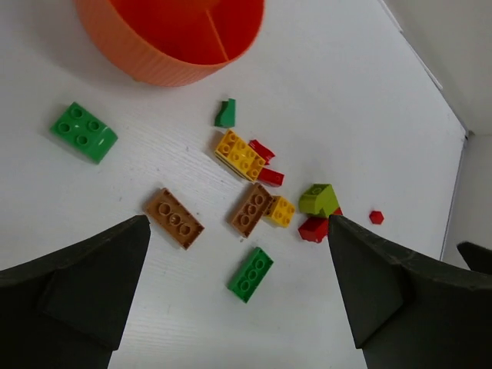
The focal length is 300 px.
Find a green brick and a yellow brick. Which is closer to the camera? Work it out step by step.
Green brick: pixel (84, 132), depth ≈ 25.6 cm
Yellow brick: pixel (241, 154), depth ≈ 34.9 cm
Comparison: 25.6 < 34.9
Closer: green brick
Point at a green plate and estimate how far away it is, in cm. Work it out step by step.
Location: (250, 274)
Edges: (236, 295), (264, 252)
Span in pixels = √((264 - 236)² + (295 - 252)²) = 51 px
True span ≈ 6.3 cm
Distance = focal length · true span / span in pixels = 300 · 6.3 / 51 = 37.1 cm
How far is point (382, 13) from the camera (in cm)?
54.7
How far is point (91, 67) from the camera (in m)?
0.274
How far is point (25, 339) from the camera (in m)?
0.069
